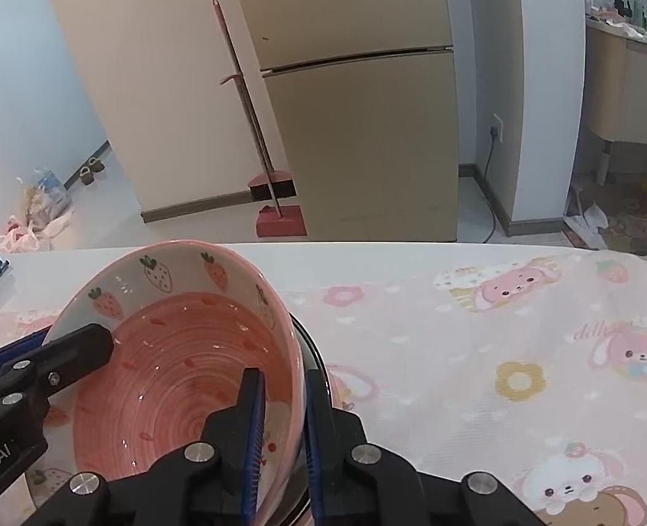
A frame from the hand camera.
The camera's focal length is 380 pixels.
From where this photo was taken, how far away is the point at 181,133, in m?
1.533
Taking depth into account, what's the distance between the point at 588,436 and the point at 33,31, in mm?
3658
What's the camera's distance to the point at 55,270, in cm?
35.9
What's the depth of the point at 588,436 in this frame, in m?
0.154
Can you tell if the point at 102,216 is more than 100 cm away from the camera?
Yes
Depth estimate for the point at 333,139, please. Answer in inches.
41.2
